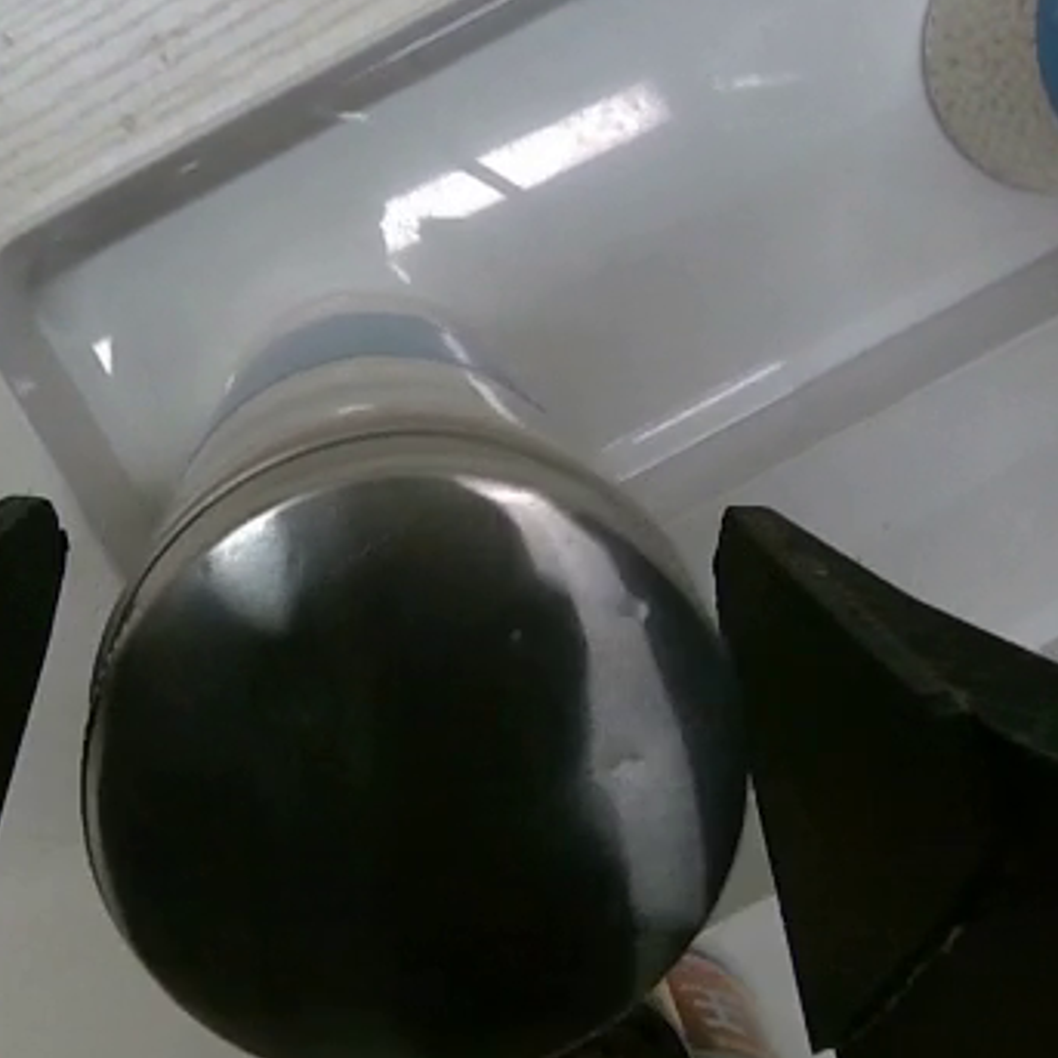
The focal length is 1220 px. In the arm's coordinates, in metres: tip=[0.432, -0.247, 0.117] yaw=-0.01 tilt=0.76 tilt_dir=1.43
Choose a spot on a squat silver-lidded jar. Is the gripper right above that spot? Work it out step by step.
Squat silver-lidded jar: pixel (417, 766)
Going straight down, the gripper lands at: (380, 530)
Error right in the image ~ 0.000 m
Error up in the image ~ -0.009 m
Image right, in the arm's axes = (cos(yaw), sin(yaw)) = (cos(-0.01), sin(-0.01)) = (1.000, -0.010)
Image up, in the arm's axes = (-sin(yaw), cos(yaw)) = (0.010, 1.000)
Move = error right * image right + error up * image up = 0.000 * (1.000, -0.010) + (-0.009) * (0.010, 1.000) = (0.000, -0.009) m
Target = tip + move = (0.432, -0.247) + (0.000, -0.009) = (0.432, -0.256) m
Length of the move = sqrt(0.000**2 + (-0.009)**2) = 0.009 m
Lined up (within 0.02 m)? 0.009 < 0.02, so yes
